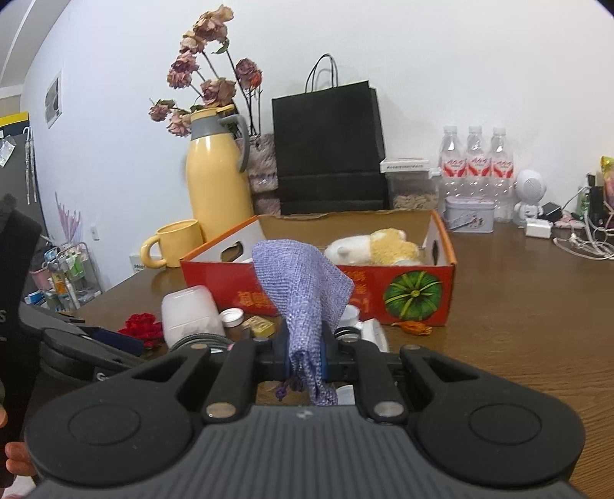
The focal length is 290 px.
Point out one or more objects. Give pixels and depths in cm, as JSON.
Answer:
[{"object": "purple knitted pouch", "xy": [303, 284], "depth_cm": 12.1}, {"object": "plush toy", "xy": [378, 246], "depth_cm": 36.9}, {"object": "bench", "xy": [518, 326], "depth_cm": 23.6}, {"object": "red cardboard box", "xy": [416, 292], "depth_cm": 25.8}]

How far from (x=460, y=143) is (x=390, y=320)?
1.664 feet

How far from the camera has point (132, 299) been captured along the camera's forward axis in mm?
418

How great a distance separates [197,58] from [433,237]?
849 mm

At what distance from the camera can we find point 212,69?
702 millimetres

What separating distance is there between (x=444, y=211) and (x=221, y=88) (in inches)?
22.27

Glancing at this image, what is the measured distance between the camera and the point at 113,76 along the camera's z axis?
88.7 cm

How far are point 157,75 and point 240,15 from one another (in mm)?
408

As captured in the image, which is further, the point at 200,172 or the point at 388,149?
the point at 388,149

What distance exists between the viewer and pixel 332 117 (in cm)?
57.1

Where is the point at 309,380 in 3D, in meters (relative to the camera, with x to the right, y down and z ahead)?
(0.001, 0.046, 0.100)

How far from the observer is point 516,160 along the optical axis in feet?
1.712

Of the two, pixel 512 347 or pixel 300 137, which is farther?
pixel 300 137

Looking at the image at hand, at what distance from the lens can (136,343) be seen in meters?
0.226

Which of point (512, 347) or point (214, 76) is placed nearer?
point (512, 347)

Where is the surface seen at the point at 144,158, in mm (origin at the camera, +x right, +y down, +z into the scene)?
(-653, -397, 976)

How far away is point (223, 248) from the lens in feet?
1.430

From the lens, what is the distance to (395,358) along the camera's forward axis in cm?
8.5
